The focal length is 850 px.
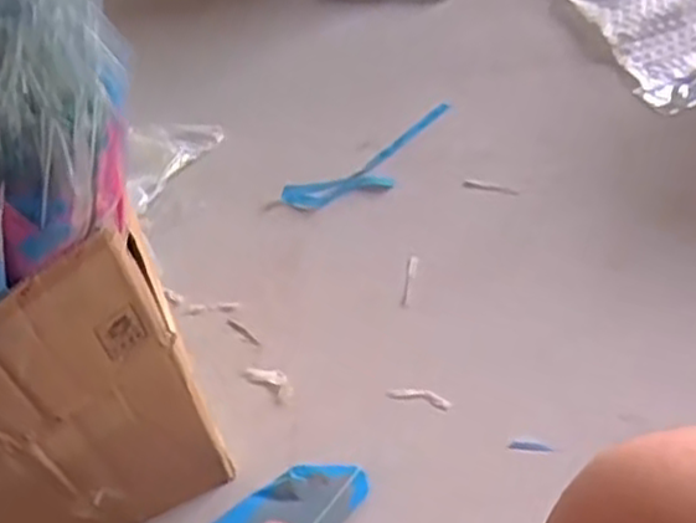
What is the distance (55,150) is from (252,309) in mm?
670

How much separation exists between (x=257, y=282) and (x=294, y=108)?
0.411 meters

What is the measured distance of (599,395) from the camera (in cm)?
111.6

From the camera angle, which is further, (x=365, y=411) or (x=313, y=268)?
(x=313, y=268)

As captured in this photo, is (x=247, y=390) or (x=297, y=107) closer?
(x=247, y=390)

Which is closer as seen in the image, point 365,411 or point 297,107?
point 365,411

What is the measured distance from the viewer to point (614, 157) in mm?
1361

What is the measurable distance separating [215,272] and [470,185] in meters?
0.427

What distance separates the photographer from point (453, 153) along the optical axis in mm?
1393

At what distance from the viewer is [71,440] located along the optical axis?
837 mm

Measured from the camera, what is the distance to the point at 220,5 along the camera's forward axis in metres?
1.687

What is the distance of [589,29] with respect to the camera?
1.564 meters

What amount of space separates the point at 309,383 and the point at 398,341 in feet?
0.449

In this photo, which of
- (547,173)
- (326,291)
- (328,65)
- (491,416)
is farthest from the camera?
(328,65)

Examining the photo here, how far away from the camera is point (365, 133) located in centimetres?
147.0

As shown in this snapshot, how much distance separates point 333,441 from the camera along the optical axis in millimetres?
1091

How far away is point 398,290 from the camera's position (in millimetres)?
1220

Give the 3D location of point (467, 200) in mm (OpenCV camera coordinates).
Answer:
(189, -96, 1346)

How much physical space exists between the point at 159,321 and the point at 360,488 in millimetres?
367

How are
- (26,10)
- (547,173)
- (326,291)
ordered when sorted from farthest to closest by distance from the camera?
(547,173) → (326,291) → (26,10)

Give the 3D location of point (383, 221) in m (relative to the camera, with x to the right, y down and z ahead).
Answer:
(0.055, -0.061, 1.302)

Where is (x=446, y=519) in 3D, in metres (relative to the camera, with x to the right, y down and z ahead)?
(0.120, 0.315, 1.023)

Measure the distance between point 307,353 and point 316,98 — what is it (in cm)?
52.9
